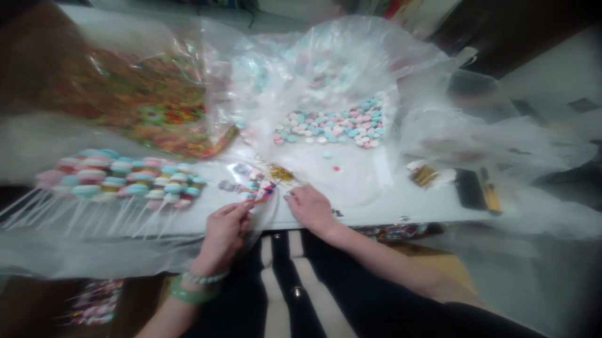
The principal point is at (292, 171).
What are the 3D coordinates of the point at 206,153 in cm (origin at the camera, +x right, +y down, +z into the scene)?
(-22.0, -6.0, 38.5)

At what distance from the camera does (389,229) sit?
2.014 feet

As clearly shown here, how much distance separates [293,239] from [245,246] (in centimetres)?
9.8

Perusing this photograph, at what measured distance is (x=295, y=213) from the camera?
300 millimetres

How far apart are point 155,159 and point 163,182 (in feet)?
0.219

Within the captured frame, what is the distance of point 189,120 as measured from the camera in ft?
1.435

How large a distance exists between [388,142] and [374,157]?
90mm

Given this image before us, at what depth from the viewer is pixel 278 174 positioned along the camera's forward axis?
406mm

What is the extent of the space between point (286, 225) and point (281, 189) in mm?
115

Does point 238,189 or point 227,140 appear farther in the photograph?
point 227,140

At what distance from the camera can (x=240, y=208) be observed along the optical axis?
29.1 centimetres

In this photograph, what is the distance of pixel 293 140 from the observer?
0.452 metres

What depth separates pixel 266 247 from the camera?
0.303m

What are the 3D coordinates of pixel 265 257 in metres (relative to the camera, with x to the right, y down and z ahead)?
(-0.049, 0.211, 0.275)

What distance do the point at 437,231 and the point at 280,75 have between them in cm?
98.0

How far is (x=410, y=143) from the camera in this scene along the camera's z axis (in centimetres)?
43.7

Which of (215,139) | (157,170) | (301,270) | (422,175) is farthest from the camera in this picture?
(422,175)

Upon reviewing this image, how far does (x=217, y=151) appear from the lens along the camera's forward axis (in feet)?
1.293

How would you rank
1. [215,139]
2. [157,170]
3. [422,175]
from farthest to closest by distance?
1. [422,175]
2. [215,139]
3. [157,170]

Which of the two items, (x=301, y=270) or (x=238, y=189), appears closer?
(x=301, y=270)

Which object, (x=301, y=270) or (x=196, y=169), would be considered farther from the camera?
(x=196, y=169)

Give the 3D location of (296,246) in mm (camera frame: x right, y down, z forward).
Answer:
(8, 199, 296)

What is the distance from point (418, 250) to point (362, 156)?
67.8cm
